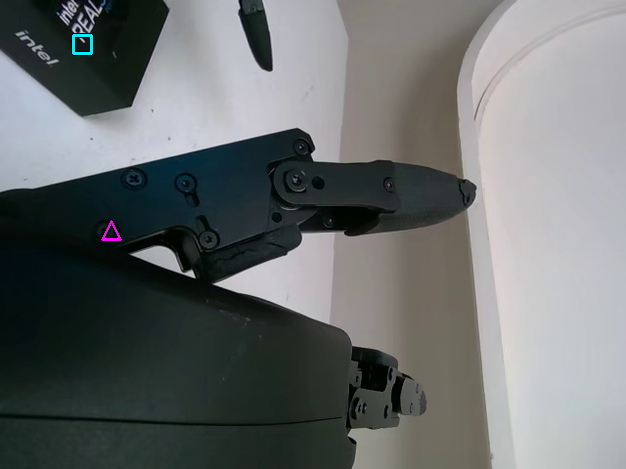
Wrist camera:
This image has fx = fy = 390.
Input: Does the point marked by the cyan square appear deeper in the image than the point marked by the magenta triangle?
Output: Yes
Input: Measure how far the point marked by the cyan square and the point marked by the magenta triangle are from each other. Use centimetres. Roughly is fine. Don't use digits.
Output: Nineteen centimetres
